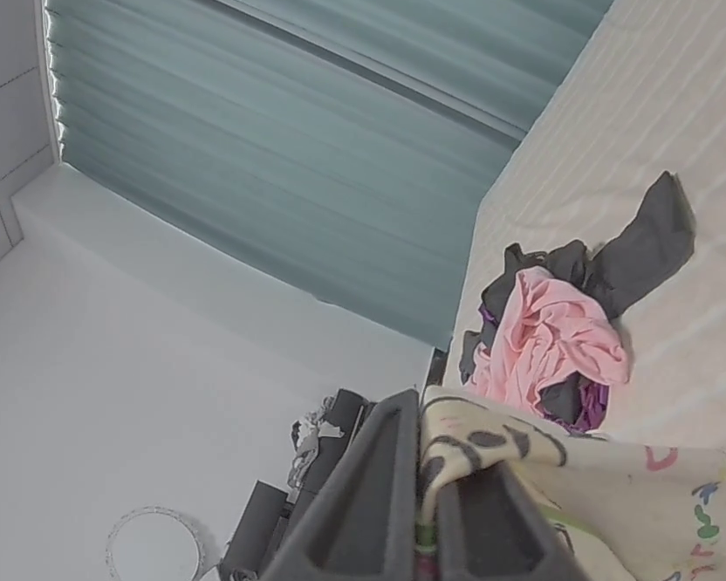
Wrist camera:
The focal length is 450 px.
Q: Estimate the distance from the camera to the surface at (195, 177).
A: roughly 2.45 m
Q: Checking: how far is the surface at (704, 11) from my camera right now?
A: roughly 0.50 m
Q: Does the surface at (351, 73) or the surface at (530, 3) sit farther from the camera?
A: the surface at (351, 73)
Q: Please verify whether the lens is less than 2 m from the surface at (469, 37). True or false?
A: true
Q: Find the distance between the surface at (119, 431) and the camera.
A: roughly 2.49 m
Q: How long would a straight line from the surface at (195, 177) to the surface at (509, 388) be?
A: roughly 2.26 m
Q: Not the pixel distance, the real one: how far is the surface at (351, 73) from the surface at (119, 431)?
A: roughly 2.31 m
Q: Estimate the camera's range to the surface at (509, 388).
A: roughly 0.67 m
